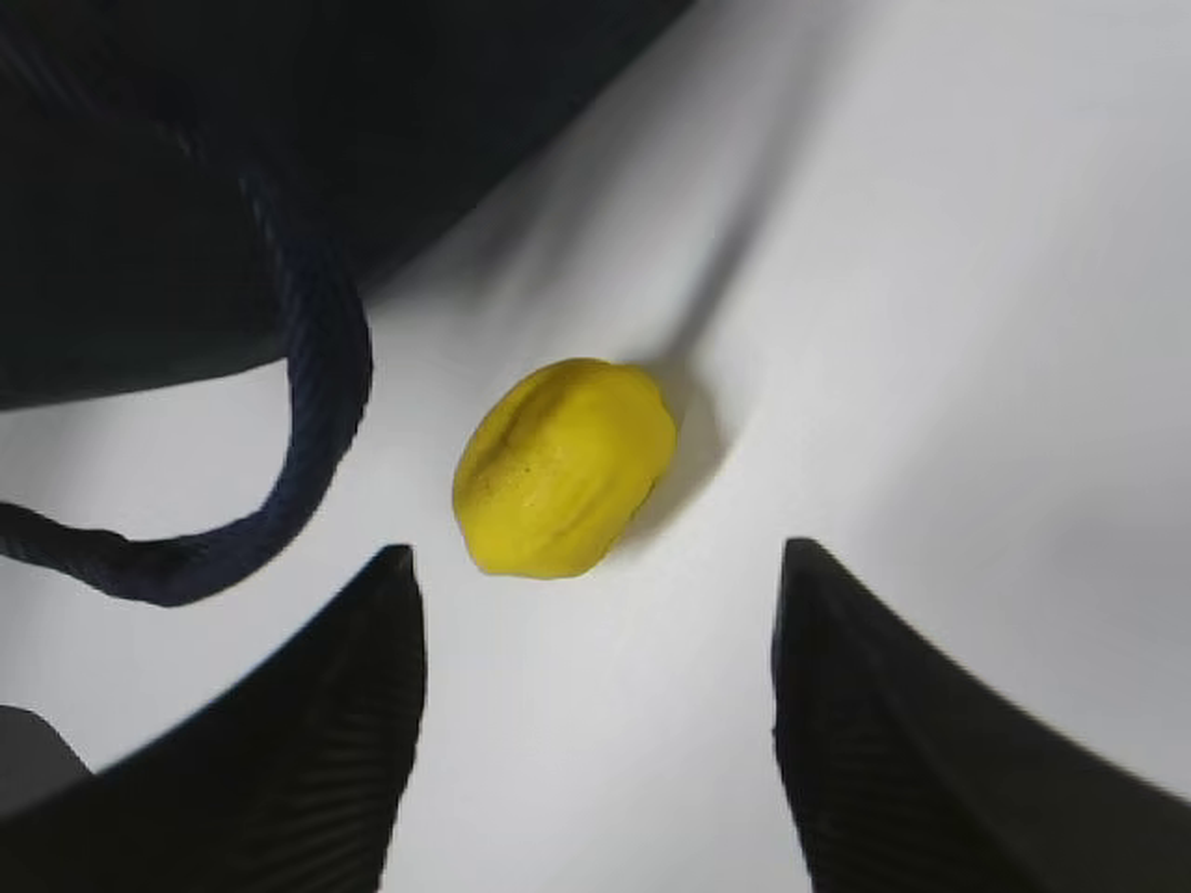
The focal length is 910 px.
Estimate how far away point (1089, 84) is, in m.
0.203
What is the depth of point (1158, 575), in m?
0.199
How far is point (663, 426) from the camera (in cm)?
23.4
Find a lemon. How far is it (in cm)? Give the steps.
Location: (555, 473)
Edge pixels: (486, 570), (628, 367)
Apparent span = √((628 - 486)² + (570 - 367)²) = 248 px
Real span ≈ 6.4 cm
Depth = focal length · real span / apparent span = 910 · 6.4 / 248 = 23.5 cm
